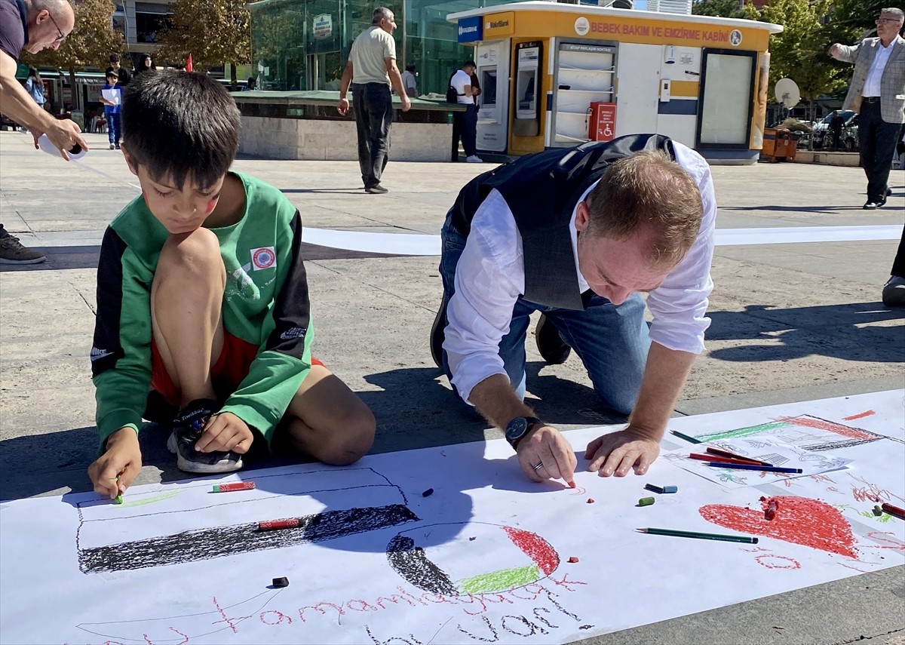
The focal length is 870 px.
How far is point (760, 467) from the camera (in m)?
2.27
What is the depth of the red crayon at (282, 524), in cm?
190.0
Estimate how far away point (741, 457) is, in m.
2.34
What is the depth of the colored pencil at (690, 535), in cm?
189.0
